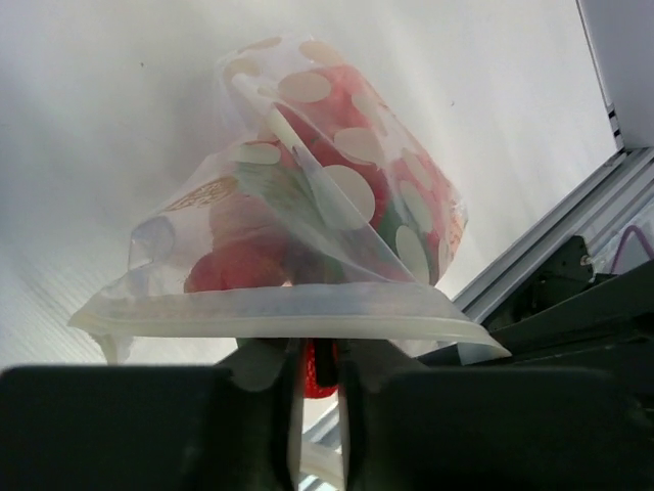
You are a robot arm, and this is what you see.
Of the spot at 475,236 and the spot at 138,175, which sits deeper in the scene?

The spot at 475,236.

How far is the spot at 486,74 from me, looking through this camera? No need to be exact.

442 mm.

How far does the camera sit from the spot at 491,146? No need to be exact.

455 mm.

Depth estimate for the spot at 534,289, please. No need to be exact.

497 mm.

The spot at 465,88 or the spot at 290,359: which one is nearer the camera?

The spot at 290,359.

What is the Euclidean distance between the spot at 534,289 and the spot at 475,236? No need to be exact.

116 mm.

